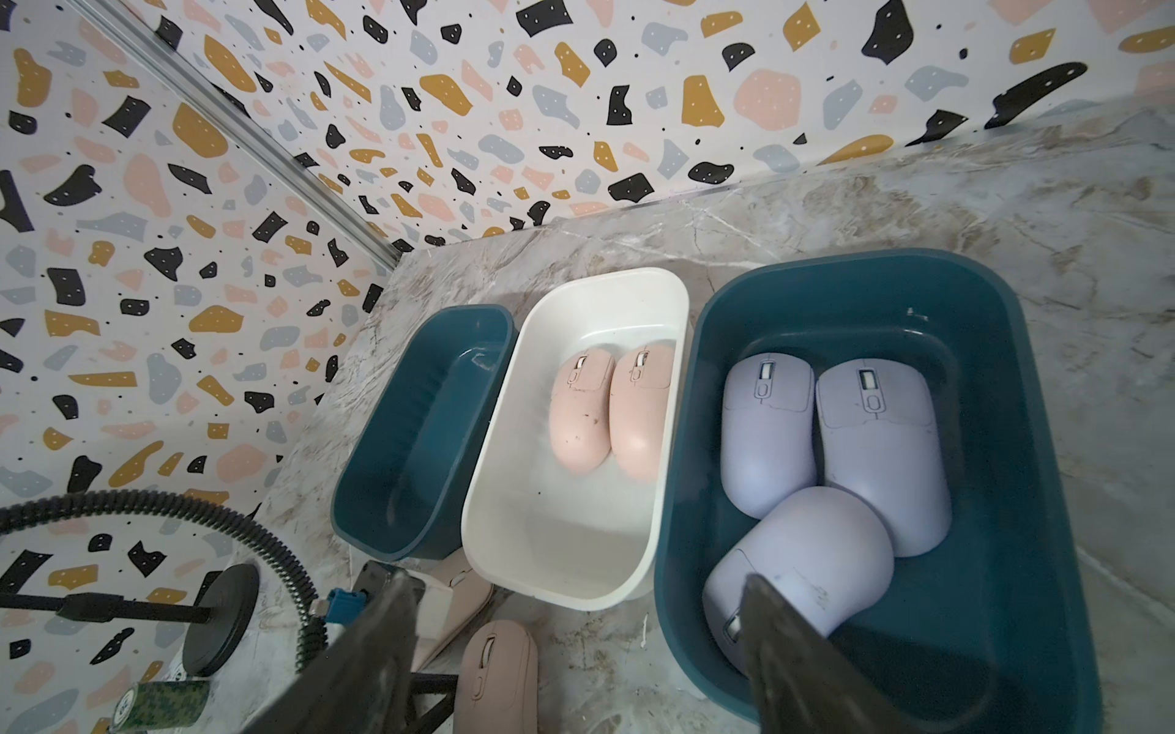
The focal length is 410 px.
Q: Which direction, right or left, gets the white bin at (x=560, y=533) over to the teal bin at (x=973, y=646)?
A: right
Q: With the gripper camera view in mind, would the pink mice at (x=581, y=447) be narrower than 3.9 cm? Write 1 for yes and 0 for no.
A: 0
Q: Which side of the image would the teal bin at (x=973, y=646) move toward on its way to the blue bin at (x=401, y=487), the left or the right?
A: left
